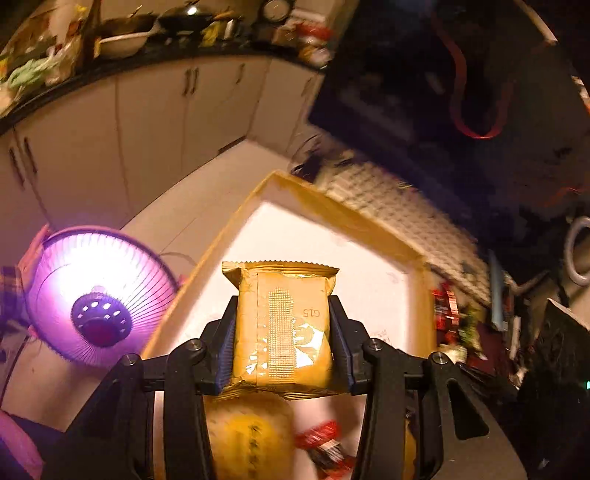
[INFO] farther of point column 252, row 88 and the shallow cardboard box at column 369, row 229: point column 252, row 88
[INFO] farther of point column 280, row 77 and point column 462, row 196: point column 280, row 77
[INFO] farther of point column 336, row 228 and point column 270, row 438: point column 336, row 228
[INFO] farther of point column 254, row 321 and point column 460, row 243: point column 460, row 243
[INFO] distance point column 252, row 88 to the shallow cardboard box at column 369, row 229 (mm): 1394
